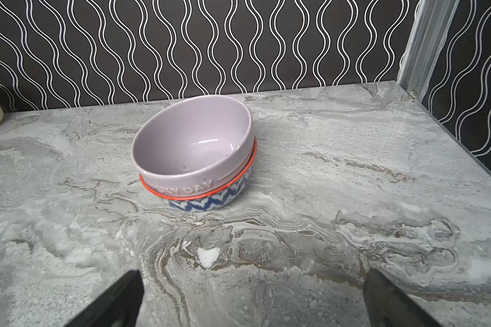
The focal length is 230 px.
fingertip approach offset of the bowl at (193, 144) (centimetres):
17.7
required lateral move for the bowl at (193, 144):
left
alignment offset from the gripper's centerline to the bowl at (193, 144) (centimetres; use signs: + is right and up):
[-6.5, -2.0]
